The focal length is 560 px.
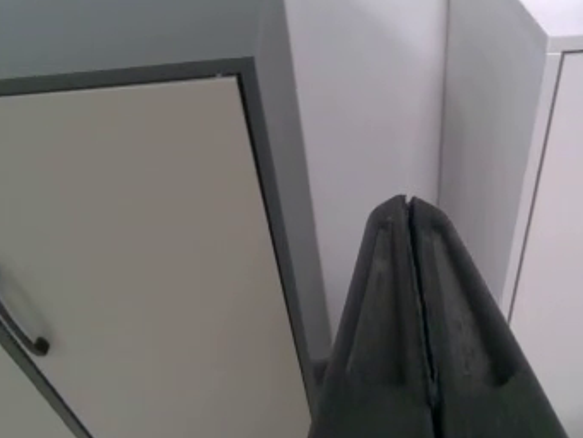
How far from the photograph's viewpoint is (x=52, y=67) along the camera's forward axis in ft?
1.121

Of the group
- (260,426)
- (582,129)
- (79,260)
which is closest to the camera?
(582,129)

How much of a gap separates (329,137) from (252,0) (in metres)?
0.310

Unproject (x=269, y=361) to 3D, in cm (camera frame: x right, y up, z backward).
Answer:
(-2.0, -12.9, -50.9)

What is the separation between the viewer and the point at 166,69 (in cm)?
32.8

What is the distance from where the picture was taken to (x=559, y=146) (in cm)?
35.1

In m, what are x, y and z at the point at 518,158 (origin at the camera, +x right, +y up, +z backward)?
(0.157, 0.042, -0.378)

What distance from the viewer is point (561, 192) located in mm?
377

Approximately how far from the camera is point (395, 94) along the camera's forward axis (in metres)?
0.641

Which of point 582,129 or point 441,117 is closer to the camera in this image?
point 582,129

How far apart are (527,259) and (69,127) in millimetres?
332

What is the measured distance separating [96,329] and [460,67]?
40.2cm

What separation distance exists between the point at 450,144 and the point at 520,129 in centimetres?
25.8

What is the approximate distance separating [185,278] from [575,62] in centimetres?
30.4

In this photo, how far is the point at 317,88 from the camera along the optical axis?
2.105 feet

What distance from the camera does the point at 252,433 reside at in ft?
1.976

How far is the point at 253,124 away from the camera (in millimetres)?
344

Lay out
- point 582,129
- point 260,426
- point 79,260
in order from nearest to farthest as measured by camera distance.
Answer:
point 582,129
point 79,260
point 260,426

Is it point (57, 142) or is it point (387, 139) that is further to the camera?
point (387, 139)

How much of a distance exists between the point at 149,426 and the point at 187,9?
412mm

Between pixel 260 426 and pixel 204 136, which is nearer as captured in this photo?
pixel 204 136

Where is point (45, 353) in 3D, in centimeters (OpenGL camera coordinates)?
(-20.6, -11.4, -50.0)

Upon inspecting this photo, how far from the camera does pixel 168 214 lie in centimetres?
39.4
